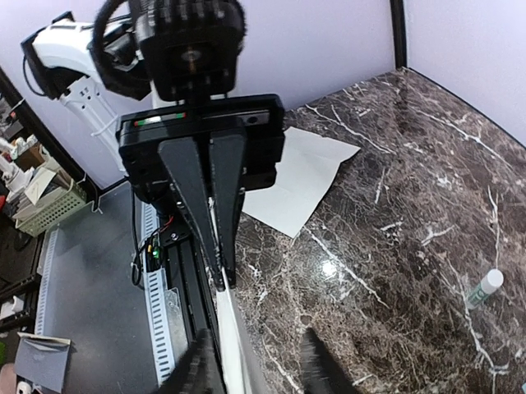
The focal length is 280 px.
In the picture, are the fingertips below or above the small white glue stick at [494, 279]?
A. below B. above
A

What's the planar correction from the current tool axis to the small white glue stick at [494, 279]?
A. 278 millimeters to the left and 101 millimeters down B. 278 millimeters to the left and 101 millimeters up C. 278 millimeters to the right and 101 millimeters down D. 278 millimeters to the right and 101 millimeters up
C

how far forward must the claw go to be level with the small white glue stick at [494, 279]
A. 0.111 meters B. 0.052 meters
A

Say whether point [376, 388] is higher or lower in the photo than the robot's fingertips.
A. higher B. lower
B

